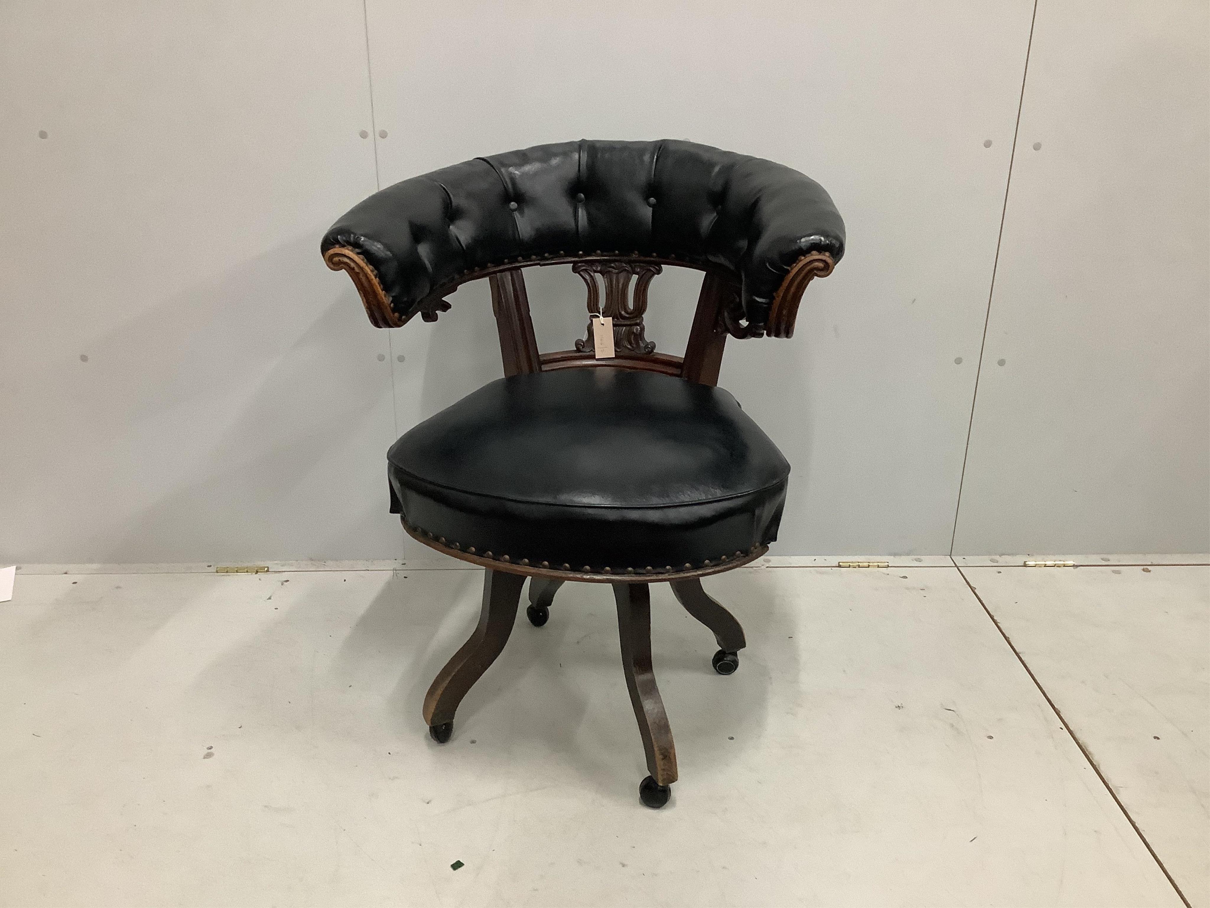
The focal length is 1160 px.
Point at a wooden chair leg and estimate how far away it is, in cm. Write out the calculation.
Location: (645, 690)
Endpoints: (628, 584), (662, 804)
Size in pixels = sqrt((662 - 628)^2 + (804 - 584)^2) = 223 px
Real size: about 26.5 cm
Depth = focal length * real size / size in pixels = 1160 * 26.5 / 223 = 137.8 cm
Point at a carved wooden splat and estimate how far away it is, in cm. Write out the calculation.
Location: (619, 301)
Endpoints: (611, 262), (627, 352)
Size in pixels = sqrt((627 - 611)^2 + (352 - 262)^2) = 91 px
Real size: about 12.5 cm
Depth = focal length * real size / size in pixels = 1160 * 12.5 / 91 = 159.3 cm
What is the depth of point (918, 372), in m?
1.802
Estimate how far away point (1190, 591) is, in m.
1.812
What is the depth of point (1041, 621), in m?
1.736
